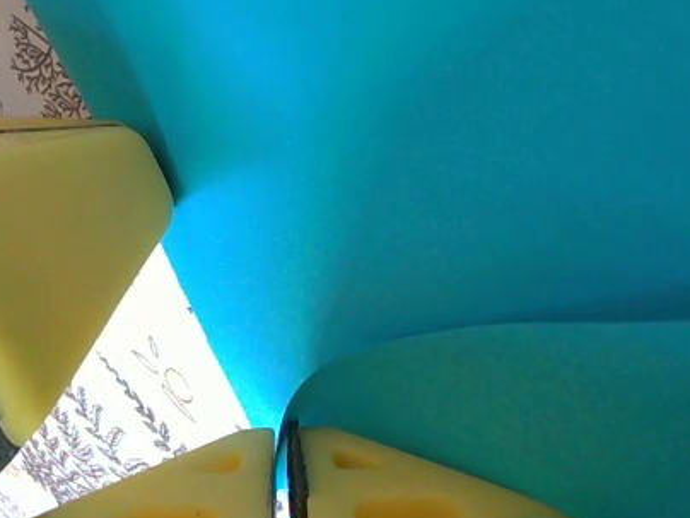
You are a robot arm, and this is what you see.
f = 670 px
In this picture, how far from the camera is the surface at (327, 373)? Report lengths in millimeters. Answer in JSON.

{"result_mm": 92}

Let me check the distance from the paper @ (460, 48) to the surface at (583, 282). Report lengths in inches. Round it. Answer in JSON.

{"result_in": 1}

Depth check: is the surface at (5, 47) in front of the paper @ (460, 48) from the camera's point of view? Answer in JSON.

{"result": false}

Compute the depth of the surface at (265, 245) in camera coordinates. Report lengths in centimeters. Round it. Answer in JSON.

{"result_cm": 9}

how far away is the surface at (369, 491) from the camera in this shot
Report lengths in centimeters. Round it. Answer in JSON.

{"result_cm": 7}

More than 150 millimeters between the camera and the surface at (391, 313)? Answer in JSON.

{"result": false}

